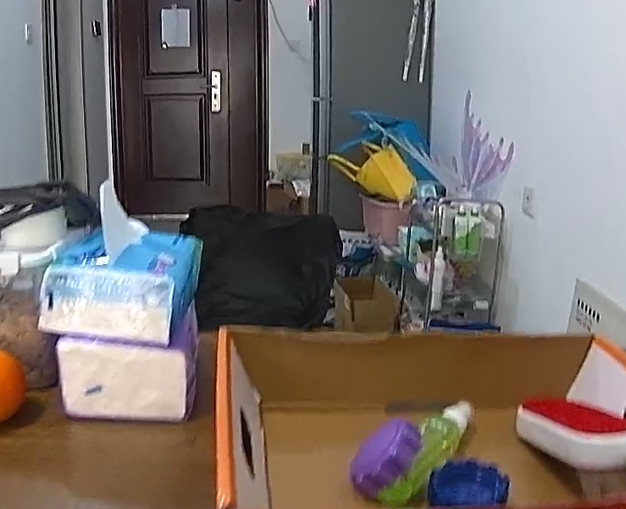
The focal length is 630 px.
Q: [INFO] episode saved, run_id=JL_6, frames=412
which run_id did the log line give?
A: JL_6
Q: Can you tell how far the spot at (436, 444) is from the camera?
A: 41.3 centimeters from the camera.
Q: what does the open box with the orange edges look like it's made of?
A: cardboard
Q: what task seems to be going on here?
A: It looks like small household items are being put into or taken out of an open box on the table.
Q: Work out how far the purple cap at (385, 456) is from the camera's viewpoint.
A: Approximately 37.3 centimeters.
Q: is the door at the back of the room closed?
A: Yes, the door is shut.
Q: Identify the one closer to the camera: the point at (199, 320) or the red-and-white brush at (593, 435).
A: The red-and-white brush at (593, 435) is in front.
